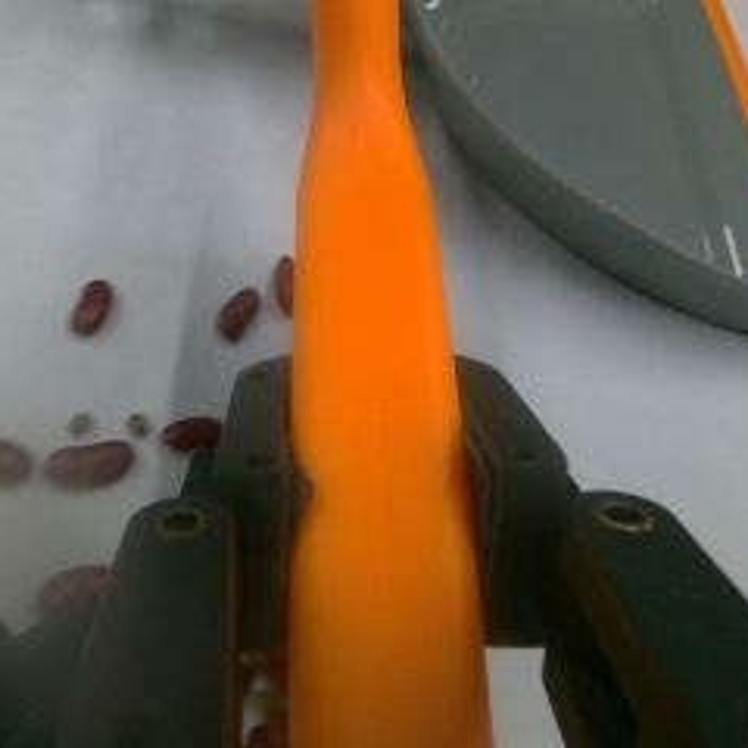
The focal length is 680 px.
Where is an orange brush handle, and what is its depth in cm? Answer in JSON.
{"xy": [384, 687], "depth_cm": 6.9}
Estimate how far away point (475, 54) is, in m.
0.234
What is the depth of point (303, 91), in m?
0.211
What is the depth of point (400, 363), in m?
0.083
